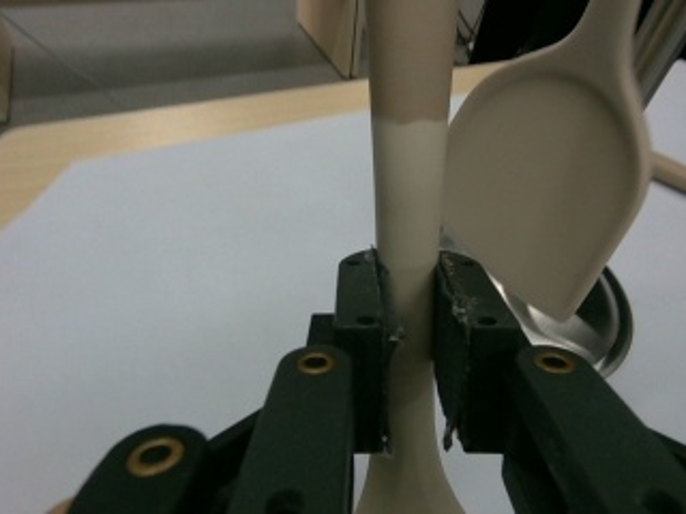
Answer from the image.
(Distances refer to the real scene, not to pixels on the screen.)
what is distance between point [24, 401] and point [82, 223]
Answer: 0.129m
Checking: how far is point [487, 294] from point [515, 258]?
Answer: 0.123m
Point [24, 401] or point [487, 294]: which one is nearer the camera?
Answer: Point [487, 294]
Guess how far point [254, 135] is from the lens.
Answer: 0.401m
So how far away from us is point [20, 262] in this picture?
Answer: 0.292m
Looking at this photo, what's the depth of point [515, 258]?
Answer: 0.199m
